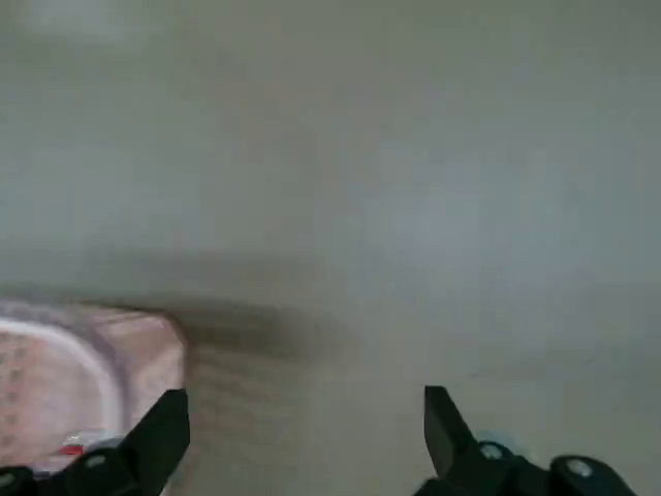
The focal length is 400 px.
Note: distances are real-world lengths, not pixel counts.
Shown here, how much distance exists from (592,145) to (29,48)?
61.9 centimetres

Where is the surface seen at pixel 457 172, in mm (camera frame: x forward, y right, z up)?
(430, 135, 84)

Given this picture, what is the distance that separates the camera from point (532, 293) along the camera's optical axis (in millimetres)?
430

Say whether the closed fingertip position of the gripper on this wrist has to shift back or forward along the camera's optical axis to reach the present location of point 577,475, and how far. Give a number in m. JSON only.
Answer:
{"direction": "back", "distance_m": 0.070}

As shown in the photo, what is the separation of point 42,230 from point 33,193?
0.137ft

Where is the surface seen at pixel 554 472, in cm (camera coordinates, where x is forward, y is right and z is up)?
(9.2, 5.2, -5.2)

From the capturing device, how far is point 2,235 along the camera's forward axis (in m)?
0.43

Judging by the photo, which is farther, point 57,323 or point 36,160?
point 36,160

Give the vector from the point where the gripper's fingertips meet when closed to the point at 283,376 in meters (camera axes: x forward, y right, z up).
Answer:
(0.277, -0.044, -0.083)

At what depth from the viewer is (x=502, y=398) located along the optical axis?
1.414ft

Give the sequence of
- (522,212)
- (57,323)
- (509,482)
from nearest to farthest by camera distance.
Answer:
(509,482) < (57,323) < (522,212)

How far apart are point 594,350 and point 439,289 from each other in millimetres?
181

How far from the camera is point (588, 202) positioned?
1.407 feet

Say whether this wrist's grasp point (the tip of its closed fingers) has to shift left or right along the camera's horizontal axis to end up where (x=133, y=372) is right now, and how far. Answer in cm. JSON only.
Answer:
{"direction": "left", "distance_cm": 17.0}

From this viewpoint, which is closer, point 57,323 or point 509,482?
point 509,482

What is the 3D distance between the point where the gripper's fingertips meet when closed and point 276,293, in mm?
282

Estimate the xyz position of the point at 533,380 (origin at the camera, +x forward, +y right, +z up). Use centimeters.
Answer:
(43.1, 21.9, -14.2)

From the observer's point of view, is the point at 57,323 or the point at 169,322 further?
the point at 169,322

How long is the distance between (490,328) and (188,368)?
12.99 inches

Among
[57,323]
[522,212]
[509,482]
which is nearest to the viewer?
[509,482]

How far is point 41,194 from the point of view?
433 millimetres

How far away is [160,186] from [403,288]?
285 mm

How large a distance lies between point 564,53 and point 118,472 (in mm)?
522

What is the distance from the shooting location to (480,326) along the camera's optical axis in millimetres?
431

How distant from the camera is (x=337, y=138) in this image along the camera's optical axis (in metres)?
0.43

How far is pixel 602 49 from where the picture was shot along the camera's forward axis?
427 millimetres

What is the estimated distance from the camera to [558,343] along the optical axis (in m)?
0.43
